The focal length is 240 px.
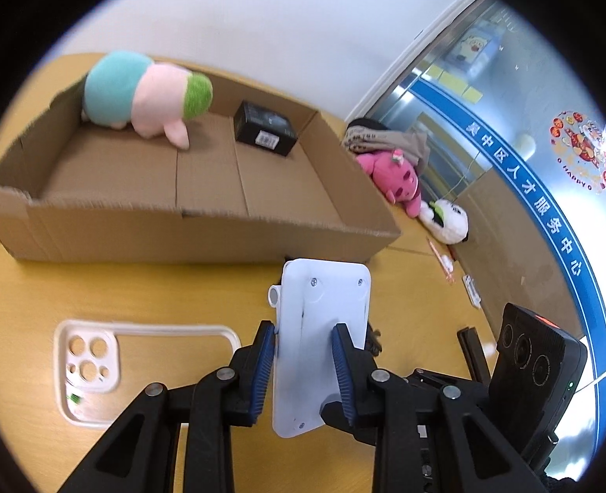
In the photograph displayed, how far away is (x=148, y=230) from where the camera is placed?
129 millimetres

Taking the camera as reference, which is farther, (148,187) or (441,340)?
(441,340)

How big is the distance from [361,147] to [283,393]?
0.717m

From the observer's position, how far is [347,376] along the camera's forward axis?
7.9cm

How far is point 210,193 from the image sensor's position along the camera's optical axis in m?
0.257

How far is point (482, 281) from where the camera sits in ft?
2.103

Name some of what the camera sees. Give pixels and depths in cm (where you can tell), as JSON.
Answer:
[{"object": "clear phone case", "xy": [118, 358]}, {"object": "cardboard box", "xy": [208, 233], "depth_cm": 15.5}, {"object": "black carton", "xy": [265, 129], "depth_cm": 35.0}, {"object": "yellow table", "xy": [145, 292], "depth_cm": 15.9}, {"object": "plush toy", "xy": [145, 92], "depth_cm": 18.7}]

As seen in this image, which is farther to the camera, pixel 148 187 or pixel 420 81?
pixel 420 81

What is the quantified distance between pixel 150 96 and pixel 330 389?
32.8 centimetres

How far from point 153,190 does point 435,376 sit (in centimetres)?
32.6

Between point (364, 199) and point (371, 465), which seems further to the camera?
point (364, 199)

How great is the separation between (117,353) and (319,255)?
8.49 inches

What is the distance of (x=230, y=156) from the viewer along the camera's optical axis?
323mm

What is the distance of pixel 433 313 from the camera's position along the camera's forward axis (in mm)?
386

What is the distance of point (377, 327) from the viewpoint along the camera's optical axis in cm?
28.1

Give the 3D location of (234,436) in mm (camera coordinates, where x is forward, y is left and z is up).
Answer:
(127, 50, -136)

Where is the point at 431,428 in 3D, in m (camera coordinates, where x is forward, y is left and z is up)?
(0.056, -0.044, -0.061)

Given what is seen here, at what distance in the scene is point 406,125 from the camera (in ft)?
3.025
